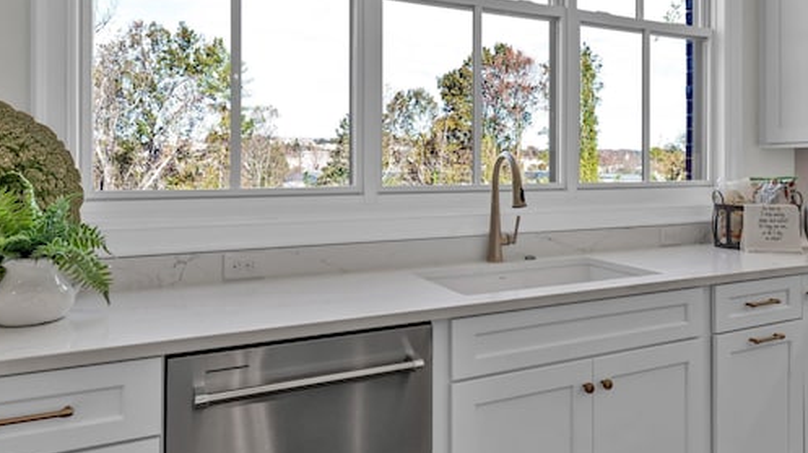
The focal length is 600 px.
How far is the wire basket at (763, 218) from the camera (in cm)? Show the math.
Opposite edges: (711, 218), (801, 229)
True size ≈ 37.4 cm
Size in the image = √((801 - 711)² + (229 - 218)²) = 91 px
Depth = focal length × true size / size in the image = 600 × 37.4 / 91 = 246.6 cm
